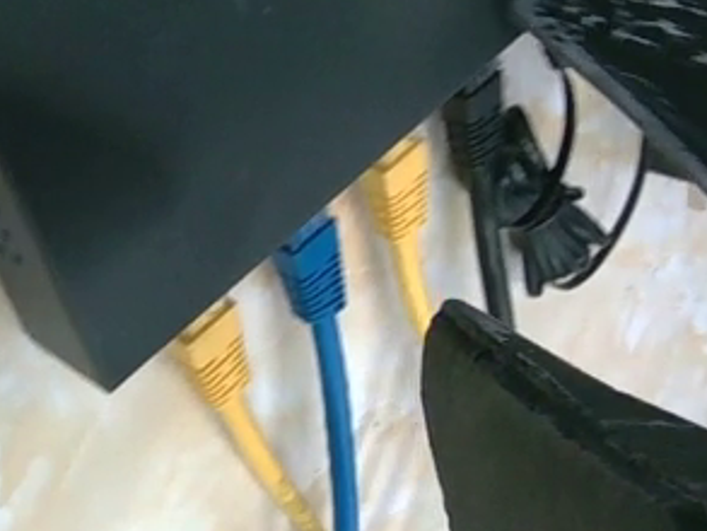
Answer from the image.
Q1. Estimate the camera's range to the spot at x=102, y=334. Tell me briefly.
A1. Around 16.4 centimetres.

Q2. Which is further into the scene, the spot at x=95, y=223 or the spot at x=269, y=293? Tell me briefly.
A2. The spot at x=269, y=293 is deeper.

Q3. What depth does the camera see the spot at x=478, y=148 at? Tell me briefly.
A3. Roughly 25.1 centimetres from the viewpoint.

Q4. How far away from the viewer does the spot at x=505, y=107 sit? Tell me briefly.
A4. Looks like 27.8 centimetres.

Q5. Estimate depth: the spot at x=37, y=174. Tell me briefly.
A5. Depth: 14.3 centimetres.

Q6. Find the real distance, not the image one, between the spot at x=37, y=174 and the spot at x=269, y=293. Tell me briefly.
A6. approx 9.4 centimetres

